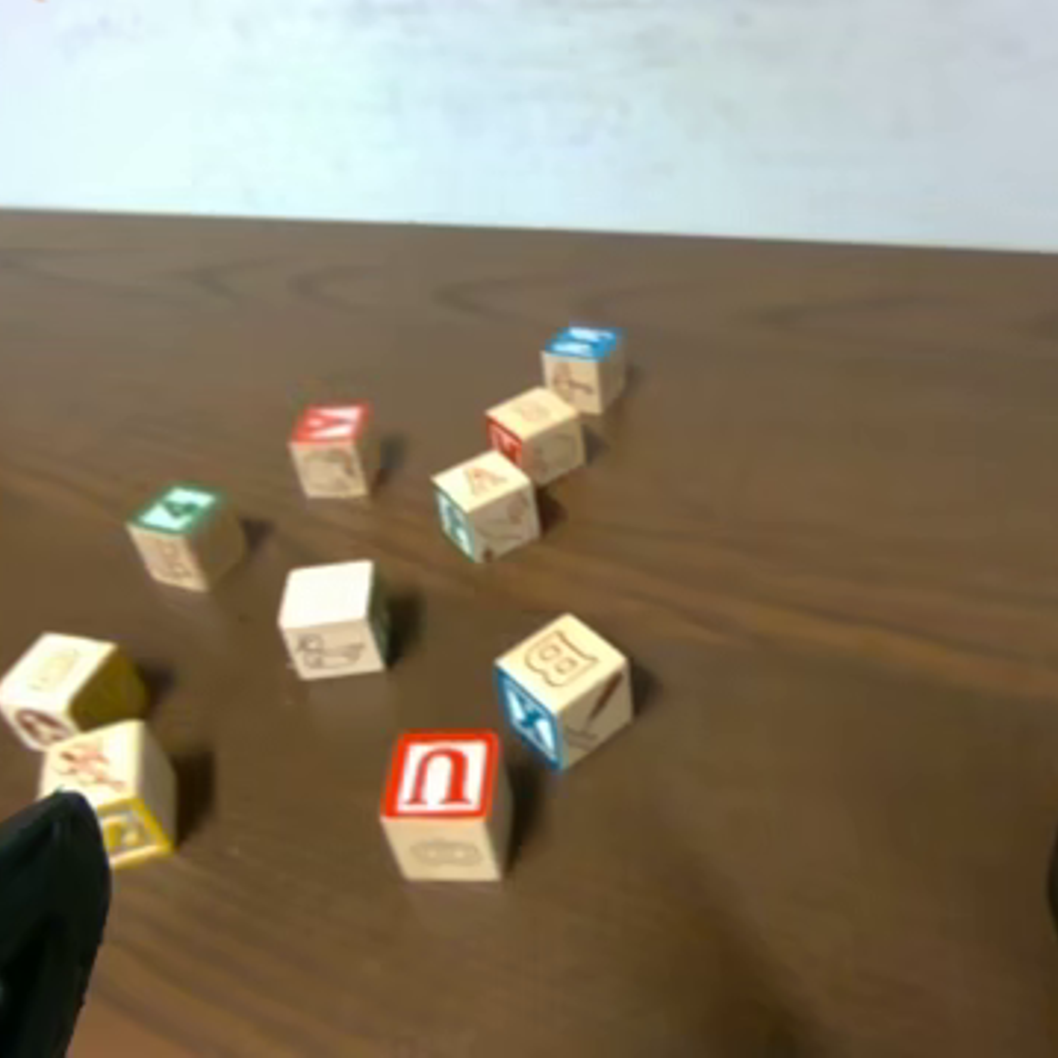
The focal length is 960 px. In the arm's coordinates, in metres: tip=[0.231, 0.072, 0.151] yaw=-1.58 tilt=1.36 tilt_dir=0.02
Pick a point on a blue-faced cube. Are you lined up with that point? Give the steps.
Blue-faced cube: pixel (584, 363)
Going straight down, the gripper lands: below the picture
Gap right in the picture ≈ -0.006 m
Gap up in the picture ≈ 0.339 m
Picture right, in the arm's axes = (cos(yaw), sin(yaw)) = (cos(-1.58), sin(-1.58)) = (-0.009, -1.000)
Picture up, in the arm's axes = (-sin(yaw), cos(yaw)) = (1.000, -0.009)
Move = gap right · picture right + gap up · picture up = -0.006 · (-0.009, -1.000) + 0.339 · (1.000, -0.009) = (0.339, 0.003) m
New position = tip + move = (0.231, 0.072) + (0.339, 0.003) = (0.570, 0.075) m
Distance to move = √(0.339² + 0.003²) = 0.339 m
Lined up (within 0.02 m)? 0.339 ≥ 0.02, so no
